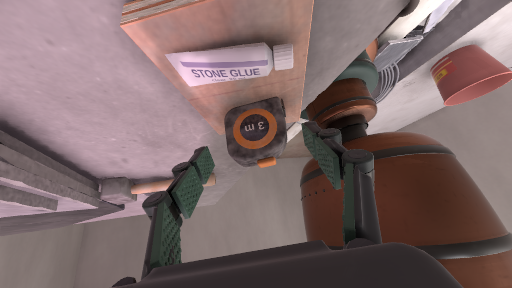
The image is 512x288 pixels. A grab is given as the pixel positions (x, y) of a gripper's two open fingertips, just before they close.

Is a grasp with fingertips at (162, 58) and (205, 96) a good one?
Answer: No

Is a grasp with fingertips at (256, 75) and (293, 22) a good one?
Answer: Yes

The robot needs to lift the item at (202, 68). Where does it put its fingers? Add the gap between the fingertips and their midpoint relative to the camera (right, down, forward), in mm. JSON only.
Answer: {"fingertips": [[226, 29], [243, 81]], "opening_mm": 51, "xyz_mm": [-16, -67, 144]}

